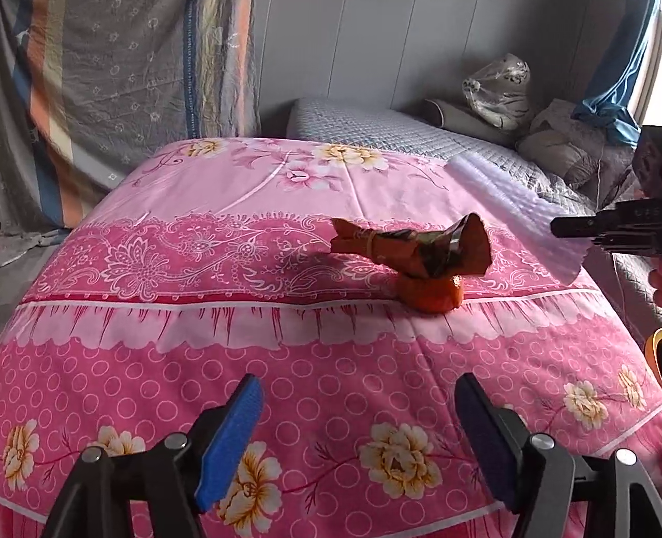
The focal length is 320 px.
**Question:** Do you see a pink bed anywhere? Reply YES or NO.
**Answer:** YES.

